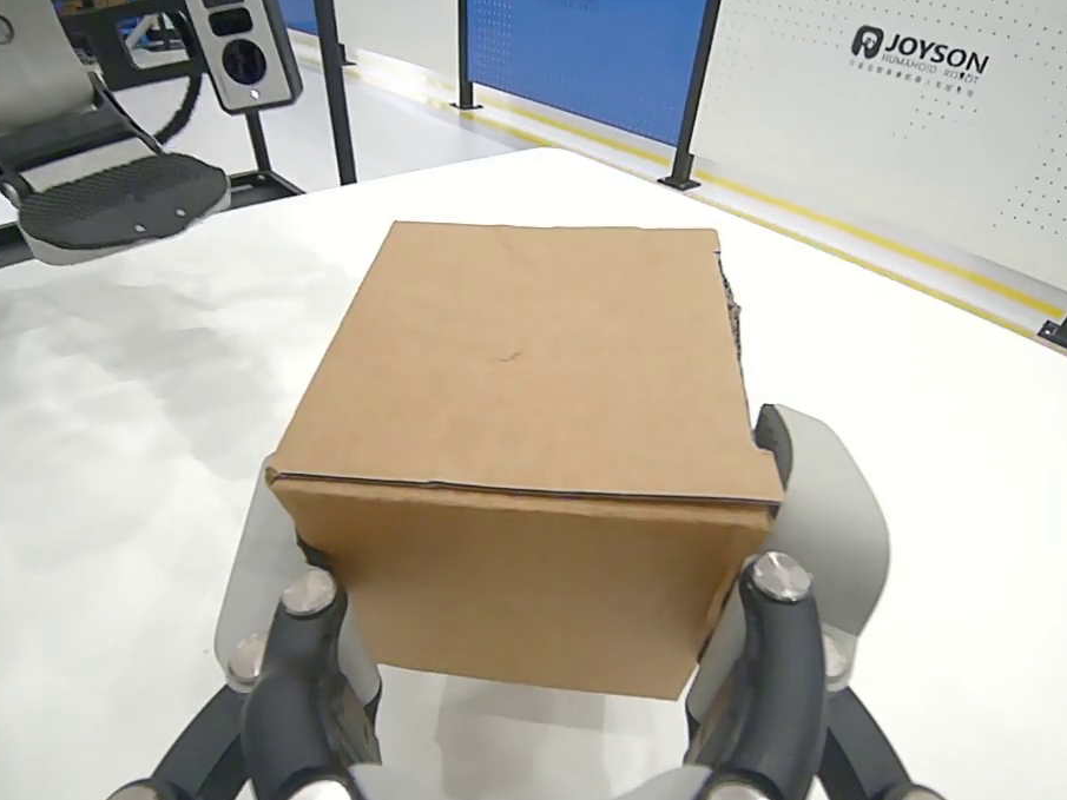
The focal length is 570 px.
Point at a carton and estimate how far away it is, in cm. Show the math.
Position in the image: (526, 450)
Endpoints: (274, 454), (777, 466)
Apparent size = √((777 − 274)² + (466 − 454)²) = 503 px
Real size ≈ 8.0 cm
Depth = focal length × real size / apparent size = 570 × 8.0 / 503 = 9.1 cm
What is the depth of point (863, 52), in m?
1.541
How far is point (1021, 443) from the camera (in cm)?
29.6
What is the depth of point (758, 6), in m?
1.661
